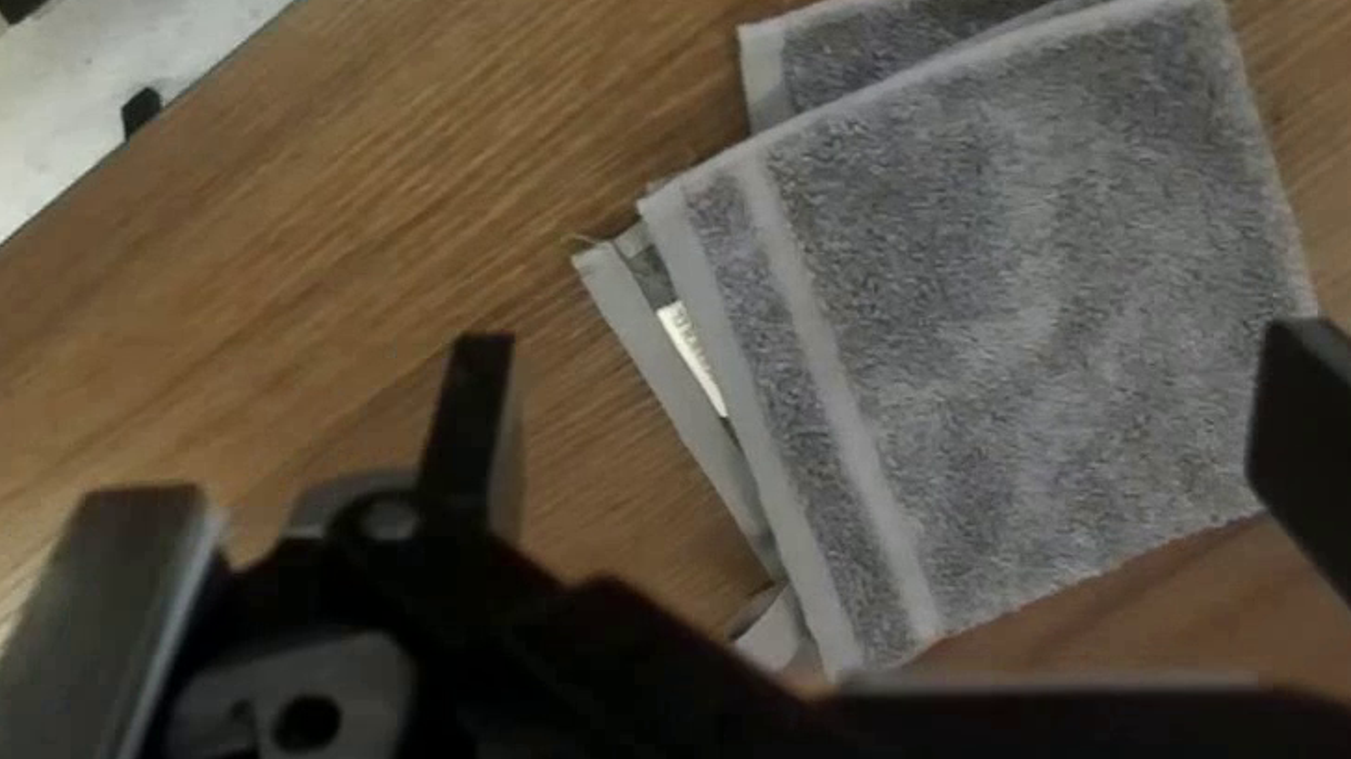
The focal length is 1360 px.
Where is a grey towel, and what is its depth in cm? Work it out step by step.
Location: (982, 264)
Opposite edges: (735, 431), (1287, 208)
Apparent size = sqrt((1287 - 735)^2 + (431 - 208)^2) = 595 px
Real size: about 17.7 cm
Distance = focal length * real size / apparent size = 1360 * 17.7 / 595 = 40.5 cm
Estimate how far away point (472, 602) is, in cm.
10.0
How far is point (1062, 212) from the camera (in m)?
0.401
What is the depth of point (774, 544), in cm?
43.9
